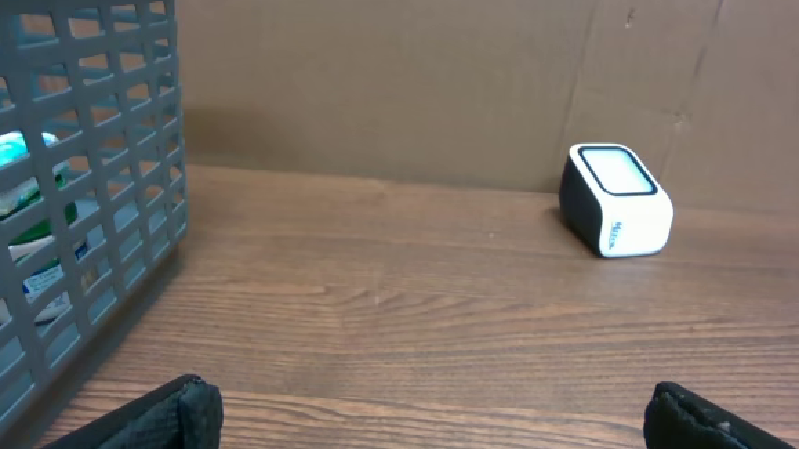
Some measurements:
What does the scanner measure across? -> 4.8 in
Say the depth of the scanner. -> 18.3 in
What is the Euclidean distance between the basket @ (111, 201) and the scanner @ (616, 201)? -> 17.1 in
